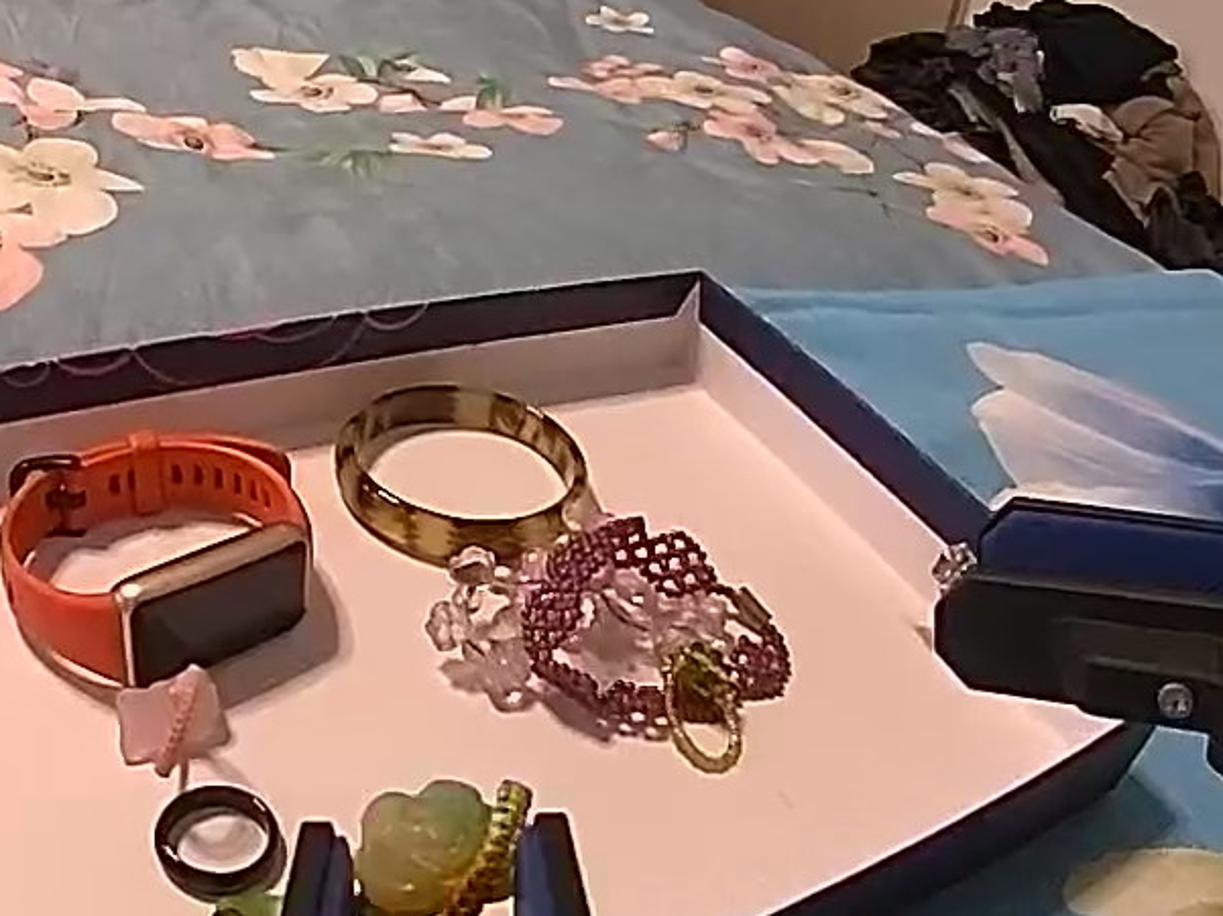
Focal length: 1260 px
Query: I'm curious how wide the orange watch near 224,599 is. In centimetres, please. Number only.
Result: 6.2
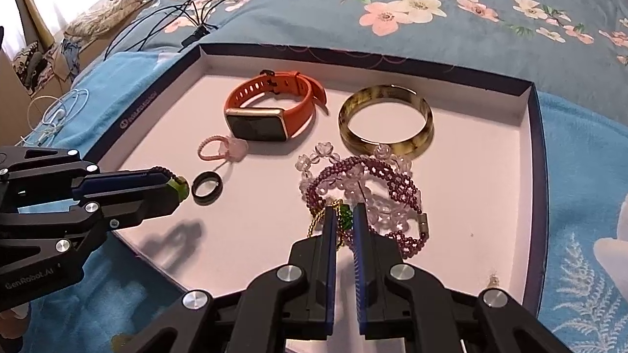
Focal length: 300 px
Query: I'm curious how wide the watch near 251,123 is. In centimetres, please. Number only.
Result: 6.8
